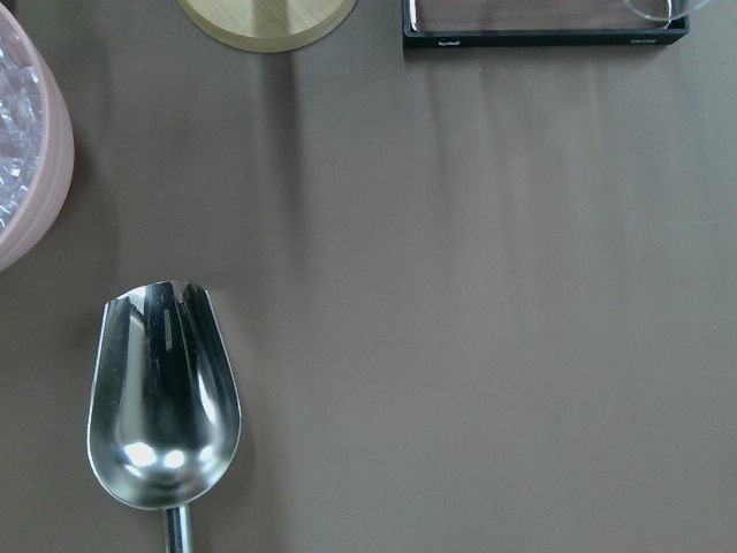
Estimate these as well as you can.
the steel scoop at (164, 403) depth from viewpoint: 0.347 m.
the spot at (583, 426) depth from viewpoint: 0.386 m.
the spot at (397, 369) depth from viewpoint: 0.384 m.
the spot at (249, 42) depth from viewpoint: 0.389 m.
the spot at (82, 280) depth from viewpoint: 0.379 m.
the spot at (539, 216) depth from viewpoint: 0.396 m.
